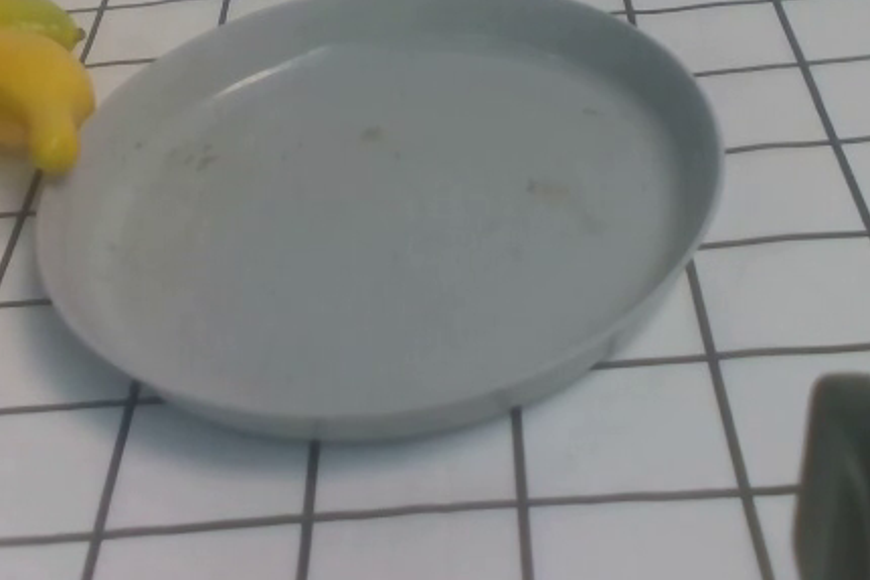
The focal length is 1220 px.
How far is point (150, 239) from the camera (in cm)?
35.9
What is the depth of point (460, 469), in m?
0.28
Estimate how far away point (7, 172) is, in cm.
39.8
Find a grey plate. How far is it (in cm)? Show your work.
Position in the image: (377, 211)
Opposite edges: (40, 268), (721, 155)
Size in pixels = sqrt((721 - 40)^2 + (268 - 155)^2) = 690 px
Actual size ≈ 18.7 cm
Depth = focal length * actual size / size in pixels = 1220 * 18.7 / 690 = 33.1 cm
